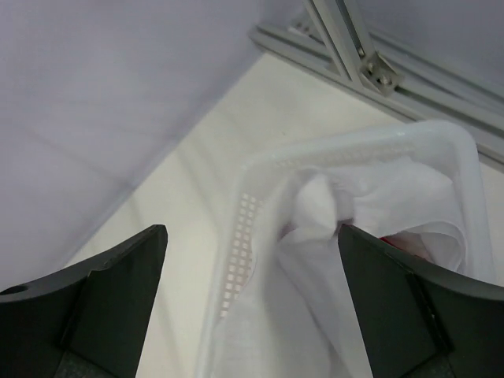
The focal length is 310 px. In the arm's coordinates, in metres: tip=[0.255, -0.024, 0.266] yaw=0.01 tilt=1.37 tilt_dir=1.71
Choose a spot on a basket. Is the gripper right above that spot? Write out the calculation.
Basket: pixel (439, 145)
Where the gripper would land: (386, 296)
Error right in the picture ≈ 0.093 m
Error up in the picture ≈ 0.122 m
Picture right, in the arm's axes = (cos(yaw), sin(yaw)) = (cos(0.01), sin(0.01)) = (1.000, 0.010)
Picture up, in the arm's axes = (-sin(yaw), cos(yaw)) = (-0.010, 1.000)
Move = error right × picture right + error up × picture up = 0.093 × (1.000, 0.010) + 0.122 × (-0.010, 1.000) = (0.092, 0.123) m
Goal = tip + move = (0.255, -0.024) + (0.092, 0.123) = (0.347, 0.099) m
Distance to move = √(0.092² + 0.123²) = 0.154 m
Lined up (within 0.02 m)? 0.154 ≥ 0.02, so no
